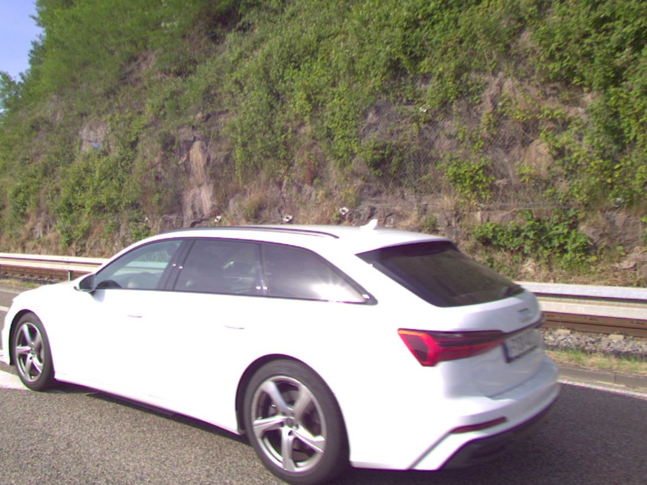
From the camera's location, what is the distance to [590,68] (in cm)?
1329

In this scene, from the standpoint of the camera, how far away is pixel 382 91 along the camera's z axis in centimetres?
1617

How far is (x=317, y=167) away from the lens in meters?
17.6

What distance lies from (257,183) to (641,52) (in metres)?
10.3

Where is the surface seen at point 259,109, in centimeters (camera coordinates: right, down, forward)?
(-201, -405, 1824)

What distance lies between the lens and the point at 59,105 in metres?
28.6

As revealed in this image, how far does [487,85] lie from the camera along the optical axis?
14.7 metres

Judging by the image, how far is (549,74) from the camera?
14081 millimetres

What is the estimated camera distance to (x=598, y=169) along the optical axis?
1345 centimetres

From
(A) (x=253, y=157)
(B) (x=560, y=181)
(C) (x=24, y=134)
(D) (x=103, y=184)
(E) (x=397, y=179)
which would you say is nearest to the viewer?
(B) (x=560, y=181)

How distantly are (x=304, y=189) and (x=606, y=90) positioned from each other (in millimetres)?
7941

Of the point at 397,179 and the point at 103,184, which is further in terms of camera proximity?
the point at 103,184

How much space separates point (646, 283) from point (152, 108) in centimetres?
2134

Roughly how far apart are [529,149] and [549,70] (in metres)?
1.75

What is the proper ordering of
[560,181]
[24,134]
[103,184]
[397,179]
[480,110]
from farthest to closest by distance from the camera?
[24,134], [103,184], [397,179], [480,110], [560,181]

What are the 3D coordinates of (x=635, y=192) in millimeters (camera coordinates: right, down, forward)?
(6164, -1012, 13155)

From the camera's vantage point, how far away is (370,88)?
640 inches

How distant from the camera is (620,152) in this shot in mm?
13318

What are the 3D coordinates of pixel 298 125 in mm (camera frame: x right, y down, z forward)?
(-811, -3477, 18049)

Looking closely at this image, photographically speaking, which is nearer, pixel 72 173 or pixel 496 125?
pixel 496 125

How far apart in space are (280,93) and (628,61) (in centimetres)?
937

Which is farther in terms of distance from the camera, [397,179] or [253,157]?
[253,157]

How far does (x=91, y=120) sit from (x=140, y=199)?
6398mm
